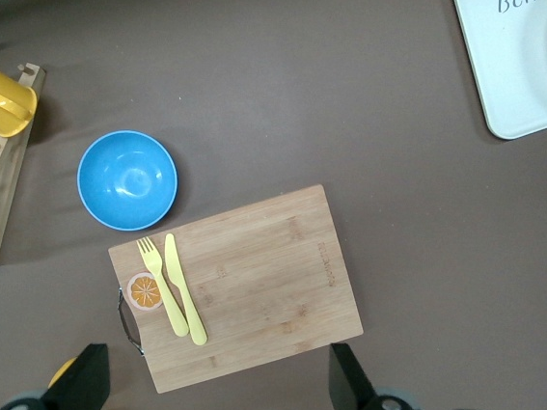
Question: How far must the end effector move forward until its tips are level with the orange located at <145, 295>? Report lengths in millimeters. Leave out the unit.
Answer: 378

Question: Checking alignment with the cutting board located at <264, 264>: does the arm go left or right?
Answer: right

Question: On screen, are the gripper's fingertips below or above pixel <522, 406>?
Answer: above

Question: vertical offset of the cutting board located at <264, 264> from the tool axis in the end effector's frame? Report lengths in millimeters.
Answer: down 51

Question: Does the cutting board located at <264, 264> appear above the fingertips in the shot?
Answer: yes

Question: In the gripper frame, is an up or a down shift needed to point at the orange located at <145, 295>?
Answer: down

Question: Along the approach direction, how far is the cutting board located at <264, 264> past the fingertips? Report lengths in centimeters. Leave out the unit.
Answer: 38.3

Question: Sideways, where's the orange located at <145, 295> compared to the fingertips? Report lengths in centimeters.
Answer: left 13.5

